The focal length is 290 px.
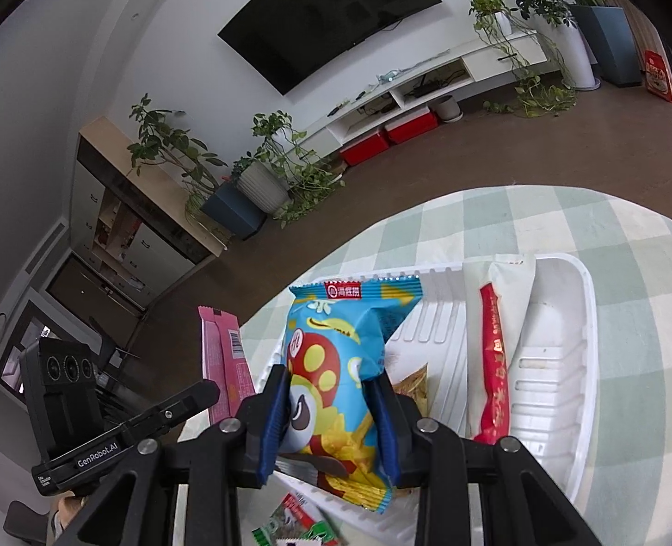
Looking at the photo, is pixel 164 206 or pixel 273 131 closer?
pixel 273 131

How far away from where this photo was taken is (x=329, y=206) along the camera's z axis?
1784mm

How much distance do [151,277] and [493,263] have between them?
459.3cm

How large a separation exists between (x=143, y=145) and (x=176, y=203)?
3.171 ft

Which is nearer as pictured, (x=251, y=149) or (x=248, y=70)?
(x=248, y=70)

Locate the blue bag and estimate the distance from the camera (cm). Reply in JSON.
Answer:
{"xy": [344, 358], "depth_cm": 9.5}

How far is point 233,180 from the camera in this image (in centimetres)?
209.5

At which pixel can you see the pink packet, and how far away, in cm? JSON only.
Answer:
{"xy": [228, 358], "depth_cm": 21.2}

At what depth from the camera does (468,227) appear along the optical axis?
26.7cm

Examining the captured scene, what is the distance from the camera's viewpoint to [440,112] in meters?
1.534

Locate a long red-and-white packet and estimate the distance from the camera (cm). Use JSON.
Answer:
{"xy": [495, 363], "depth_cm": 12.5}

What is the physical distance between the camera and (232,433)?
6.8 centimetres

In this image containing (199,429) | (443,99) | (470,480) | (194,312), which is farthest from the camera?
(194,312)

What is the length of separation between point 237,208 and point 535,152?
2.178 m

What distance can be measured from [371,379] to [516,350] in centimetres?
12.4

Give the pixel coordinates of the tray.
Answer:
(576, 350)

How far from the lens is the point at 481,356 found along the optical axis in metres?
0.134

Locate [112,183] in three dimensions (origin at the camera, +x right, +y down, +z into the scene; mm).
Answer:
(-2518, -1097, 2372)

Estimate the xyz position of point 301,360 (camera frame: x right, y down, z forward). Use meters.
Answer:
(-0.013, 0.033, 0.102)

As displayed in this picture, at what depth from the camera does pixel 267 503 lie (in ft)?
0.612

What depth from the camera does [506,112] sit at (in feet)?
4.006
